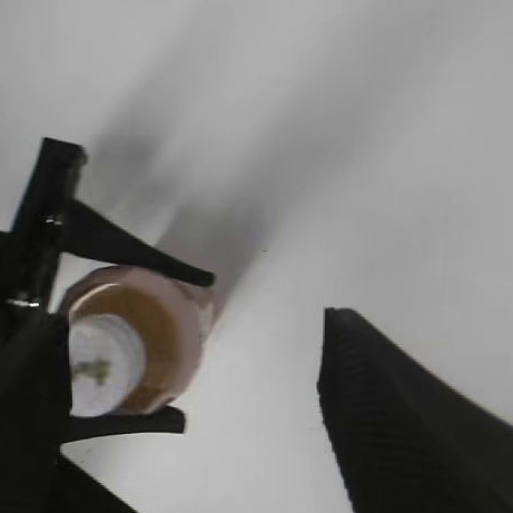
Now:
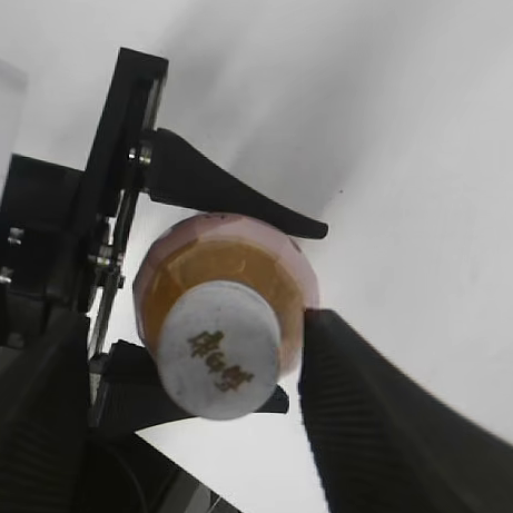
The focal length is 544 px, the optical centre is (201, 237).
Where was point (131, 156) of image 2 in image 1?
[49, 221]
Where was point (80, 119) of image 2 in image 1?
hidden
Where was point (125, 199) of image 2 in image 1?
[45, 254]
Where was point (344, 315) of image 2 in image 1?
[278, 358]
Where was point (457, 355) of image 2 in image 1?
hidden
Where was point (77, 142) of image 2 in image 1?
hidden
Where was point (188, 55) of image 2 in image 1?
[132, 135]
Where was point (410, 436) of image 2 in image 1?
on the gripper
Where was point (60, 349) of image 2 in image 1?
on the gripper
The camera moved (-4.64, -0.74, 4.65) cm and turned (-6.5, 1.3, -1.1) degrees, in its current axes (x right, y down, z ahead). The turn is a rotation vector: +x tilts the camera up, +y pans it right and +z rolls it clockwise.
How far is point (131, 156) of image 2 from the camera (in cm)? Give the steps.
In image 1: (49, 221)
Lens distortion: small
Without the rotation = (49, 221) rotated by (6.5, -1.3, 1.1) degrees = (35, 155)
Disparity in x = 35 - 131 = -96 px
Pixels from centre = 35 - 201 = -166 px
Depth = (focal length * move right - pixels from centre * move ahead) / disparity = (544 * (-4.64) - (-166) * 4.65) / (-96) = (-2524.16 - (-771.9)) / (-96) = -1752.26 / (-96) = 18.3 cm
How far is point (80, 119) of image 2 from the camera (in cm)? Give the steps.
In image 1: hidden, so can't triangulate
Depth by eye ~ 32.6 cm
